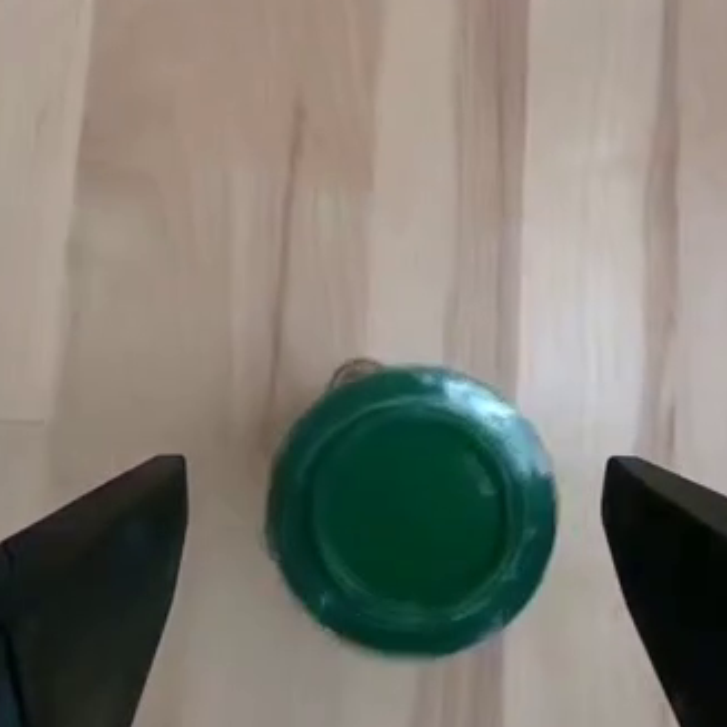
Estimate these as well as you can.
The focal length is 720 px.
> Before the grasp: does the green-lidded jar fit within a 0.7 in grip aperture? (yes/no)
no
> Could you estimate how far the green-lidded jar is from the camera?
approximately 4.3 in
